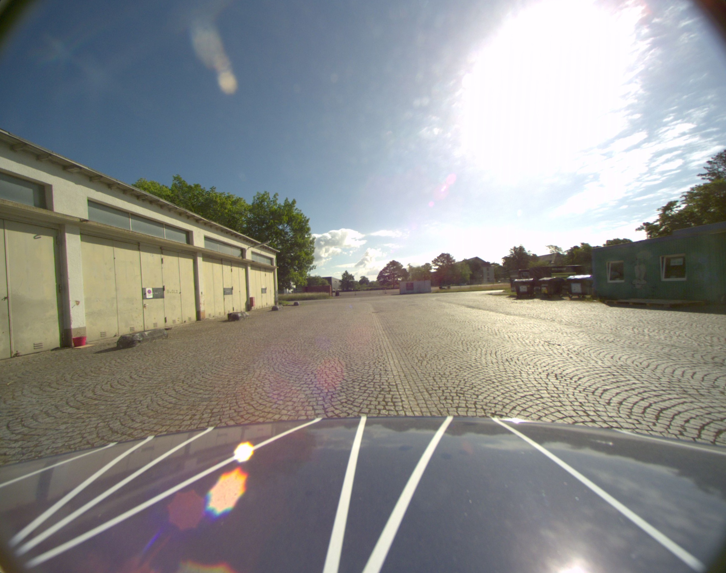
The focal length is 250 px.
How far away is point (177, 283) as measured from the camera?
12384 millimetres

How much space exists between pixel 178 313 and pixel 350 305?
1359cm

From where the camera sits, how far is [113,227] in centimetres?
922

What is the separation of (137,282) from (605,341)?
1558 cm

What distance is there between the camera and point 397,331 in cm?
923

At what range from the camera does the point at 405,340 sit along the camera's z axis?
7.70 m

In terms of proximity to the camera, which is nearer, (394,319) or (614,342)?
(614,342)

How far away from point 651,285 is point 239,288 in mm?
23533

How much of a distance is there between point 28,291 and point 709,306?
23.1 metres

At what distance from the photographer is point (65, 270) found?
766 centimetres

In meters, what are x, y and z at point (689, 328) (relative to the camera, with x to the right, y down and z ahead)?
(8.98, 1.08, 7.04)

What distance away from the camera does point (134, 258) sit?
10.1 m

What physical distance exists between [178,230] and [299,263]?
1746cm

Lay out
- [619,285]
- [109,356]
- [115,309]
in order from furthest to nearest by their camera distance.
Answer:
[619,285], [115,309], [109,356]

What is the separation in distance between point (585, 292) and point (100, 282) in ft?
78.4

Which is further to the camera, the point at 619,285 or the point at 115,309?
the point at 619,285

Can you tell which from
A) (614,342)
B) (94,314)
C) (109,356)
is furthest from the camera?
(94,314)

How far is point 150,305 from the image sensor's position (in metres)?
10.7

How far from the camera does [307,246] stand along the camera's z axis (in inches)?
1184

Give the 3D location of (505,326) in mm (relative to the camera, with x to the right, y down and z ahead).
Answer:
(4936, 1312, 8946)

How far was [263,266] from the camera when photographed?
22.4 metres

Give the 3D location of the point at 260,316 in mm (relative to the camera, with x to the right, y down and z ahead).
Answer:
(-6750, 1756, 16557)

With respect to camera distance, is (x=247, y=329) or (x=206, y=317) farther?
(x=206, y=317)
